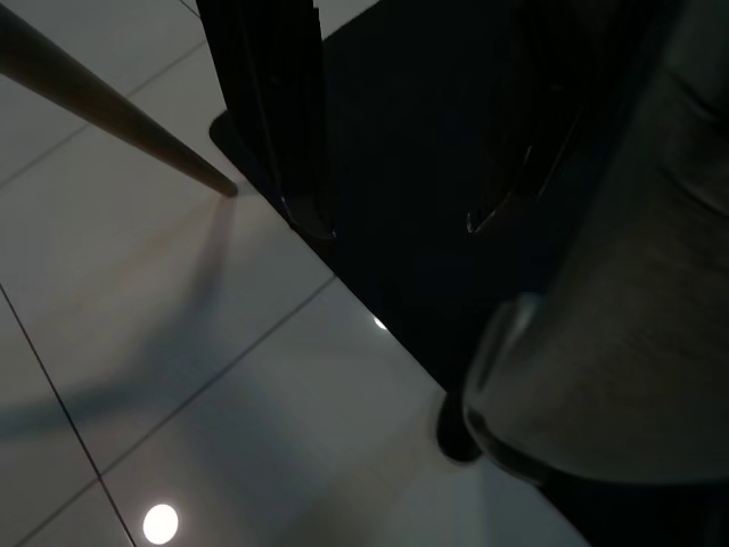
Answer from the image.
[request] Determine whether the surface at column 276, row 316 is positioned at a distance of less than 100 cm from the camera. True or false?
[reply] True
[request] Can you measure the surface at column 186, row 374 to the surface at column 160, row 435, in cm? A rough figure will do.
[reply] 8 cm
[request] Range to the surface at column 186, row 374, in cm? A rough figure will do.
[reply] 58 cm
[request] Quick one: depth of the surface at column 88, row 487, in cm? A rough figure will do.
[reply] 54 cm
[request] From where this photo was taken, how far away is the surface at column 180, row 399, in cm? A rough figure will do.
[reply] 57 cm
